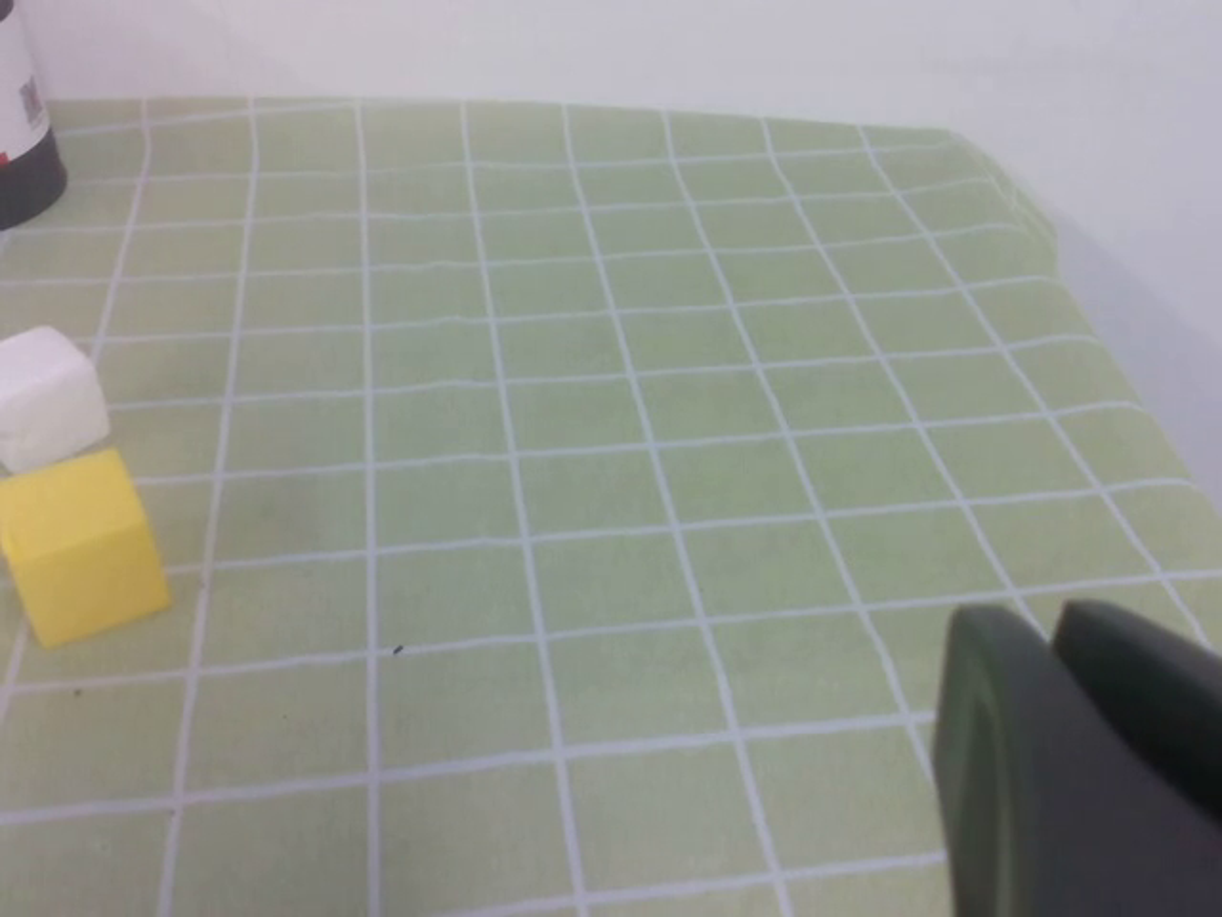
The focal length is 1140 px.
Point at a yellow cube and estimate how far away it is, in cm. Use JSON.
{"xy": [79, 545], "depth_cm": 31.0}
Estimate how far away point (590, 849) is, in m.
0.288
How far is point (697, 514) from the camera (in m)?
0.382
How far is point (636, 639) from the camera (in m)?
0.340
